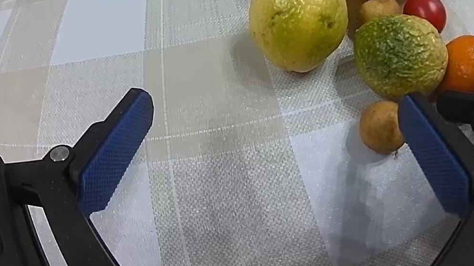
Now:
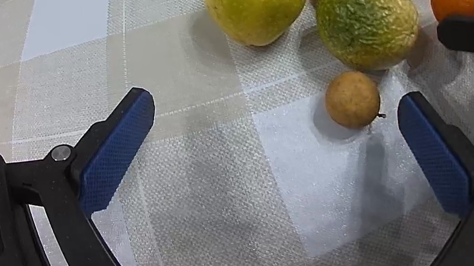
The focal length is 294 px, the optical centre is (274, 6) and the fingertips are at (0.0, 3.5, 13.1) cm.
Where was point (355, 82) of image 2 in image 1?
[389, 111]
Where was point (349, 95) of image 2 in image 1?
[383, 122]
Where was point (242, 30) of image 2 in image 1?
[288, 58]
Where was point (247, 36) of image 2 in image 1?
[292, 63]
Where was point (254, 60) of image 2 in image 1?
[293, 85]
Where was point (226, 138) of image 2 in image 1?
[263, 157]
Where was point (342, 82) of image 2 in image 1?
[376, 110]
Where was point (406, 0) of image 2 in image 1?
[438, 38]
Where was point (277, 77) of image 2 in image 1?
[313, 103]
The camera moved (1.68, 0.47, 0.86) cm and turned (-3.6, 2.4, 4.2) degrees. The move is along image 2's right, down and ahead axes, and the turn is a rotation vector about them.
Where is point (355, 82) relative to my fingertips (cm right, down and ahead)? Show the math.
Match in image 1: (389, 111)
Lens distortion: too large to triangulate
Depth ≈ 11.9 cm
Right of the camera ≈ 3.5 cm
Down from the camera ≈ 3.3 cm
Offset = (right, down, depth) - fingertips = (3.5, 3.3, 11.9) - (0.0, 3.5, 13.1) = (3.5, -0.2, -1.2) cm
Between the fingers? maybe
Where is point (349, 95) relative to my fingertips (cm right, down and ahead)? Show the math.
Match in image 1: (383, 122)
Lens distortion: too large to triangulate
Depth ≈ 11.6 cm
Right of the camera ≈ 3.1 cm
Down from the camera ≈ 3.7 cm
Offset = (right, down, depth) - fingertips = (3.1, 3.7, 11.6) - (0.0, 3.5, 13.1) = (3.1, 0.2, -1.5) cm
Between the fingers? maybe
